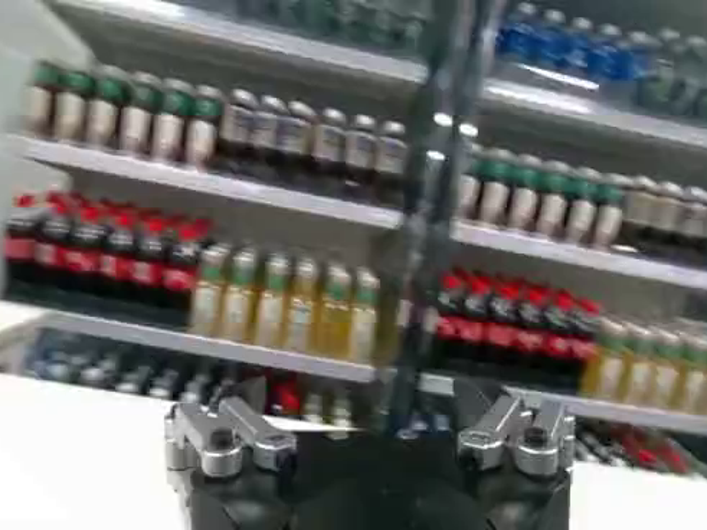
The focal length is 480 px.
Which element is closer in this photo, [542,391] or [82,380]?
[82,380]

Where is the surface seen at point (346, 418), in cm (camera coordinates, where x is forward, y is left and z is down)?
(113.4, 1.8, 36.8)

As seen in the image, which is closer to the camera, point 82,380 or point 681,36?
point 82,380

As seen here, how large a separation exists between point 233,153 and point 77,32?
22.22 inches

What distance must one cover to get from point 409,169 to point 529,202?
0.302 meters

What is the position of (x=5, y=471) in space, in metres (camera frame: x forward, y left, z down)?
(0.364, 0.278, 0.165)

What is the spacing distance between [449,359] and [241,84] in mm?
919

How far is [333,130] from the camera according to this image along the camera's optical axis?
110.0 centimetres

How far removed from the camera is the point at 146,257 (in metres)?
1.027

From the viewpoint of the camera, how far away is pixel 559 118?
1.234 m

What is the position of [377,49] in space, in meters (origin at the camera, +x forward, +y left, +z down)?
(1.180, -0.059, -0.531)

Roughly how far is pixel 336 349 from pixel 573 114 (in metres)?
0.821

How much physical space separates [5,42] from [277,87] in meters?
0.779

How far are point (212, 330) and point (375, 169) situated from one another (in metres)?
0.525

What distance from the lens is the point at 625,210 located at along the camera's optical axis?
1.185 metres

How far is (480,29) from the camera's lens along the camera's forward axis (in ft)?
3.277

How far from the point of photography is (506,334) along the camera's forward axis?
1.138 m

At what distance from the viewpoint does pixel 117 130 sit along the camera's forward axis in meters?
1.057

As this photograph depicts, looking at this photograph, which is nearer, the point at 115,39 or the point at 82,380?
the point at 82,380

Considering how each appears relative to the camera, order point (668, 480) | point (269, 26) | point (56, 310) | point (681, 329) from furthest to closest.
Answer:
point (681, 329) → point (269, 26) → point (56, 310) → point (668, 480)

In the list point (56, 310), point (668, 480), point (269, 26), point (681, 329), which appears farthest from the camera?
point (681, 329)

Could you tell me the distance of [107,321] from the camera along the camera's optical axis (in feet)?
3.261

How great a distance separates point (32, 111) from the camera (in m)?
1.007
